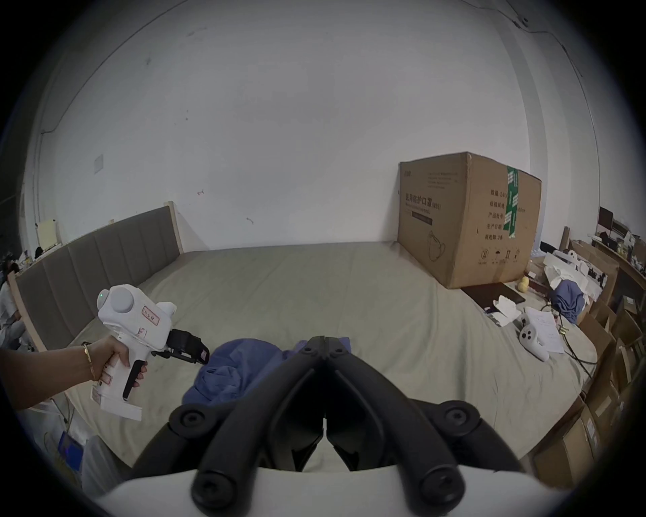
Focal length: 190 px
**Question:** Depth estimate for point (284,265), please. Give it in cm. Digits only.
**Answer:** 85.9

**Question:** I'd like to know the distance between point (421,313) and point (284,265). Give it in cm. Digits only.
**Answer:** 59.8

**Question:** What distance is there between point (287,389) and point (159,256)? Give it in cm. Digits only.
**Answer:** 130.7

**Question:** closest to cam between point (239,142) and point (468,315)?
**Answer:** point (468,315)

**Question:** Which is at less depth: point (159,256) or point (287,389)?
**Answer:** point (287,389)

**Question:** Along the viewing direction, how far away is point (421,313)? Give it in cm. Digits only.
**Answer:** 50.2

